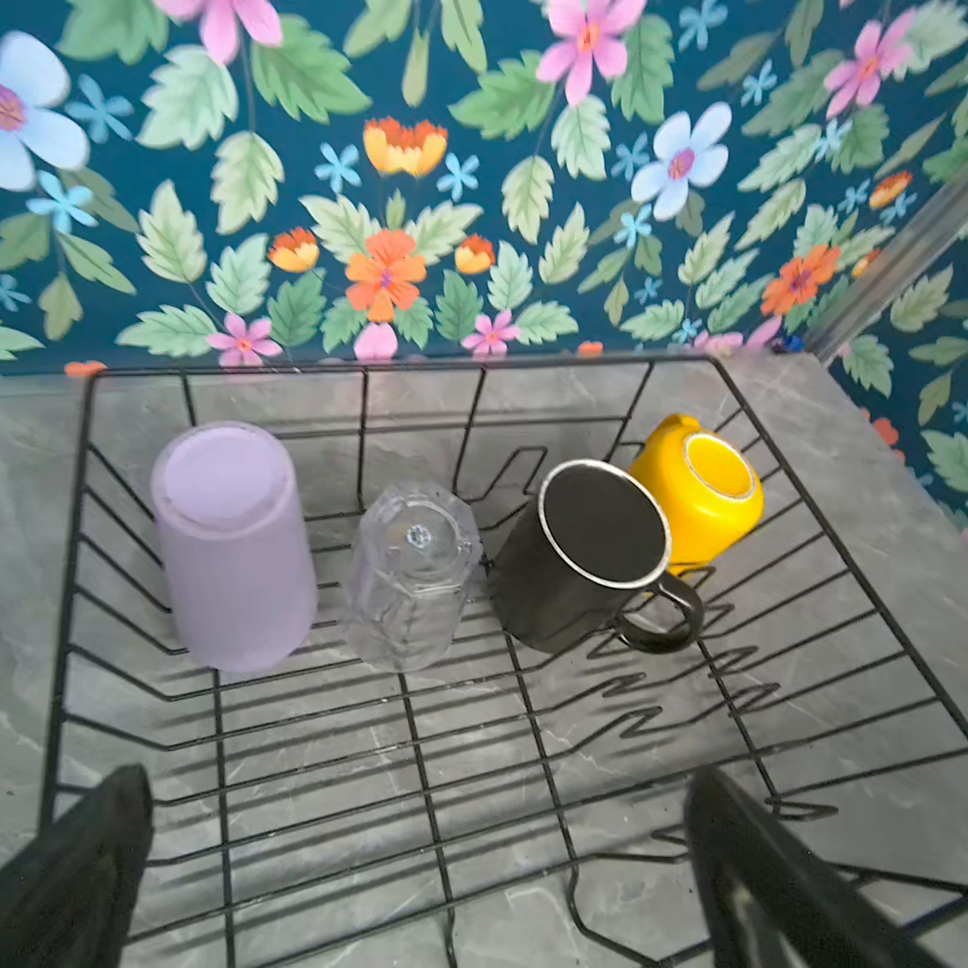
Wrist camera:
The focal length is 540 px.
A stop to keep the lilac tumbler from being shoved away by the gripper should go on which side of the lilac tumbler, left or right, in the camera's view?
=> left
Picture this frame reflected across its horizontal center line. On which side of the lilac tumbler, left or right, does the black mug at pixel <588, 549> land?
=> right
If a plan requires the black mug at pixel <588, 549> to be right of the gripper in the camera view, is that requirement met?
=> yes
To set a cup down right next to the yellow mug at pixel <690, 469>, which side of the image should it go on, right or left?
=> right
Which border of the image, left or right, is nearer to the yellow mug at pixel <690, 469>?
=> right
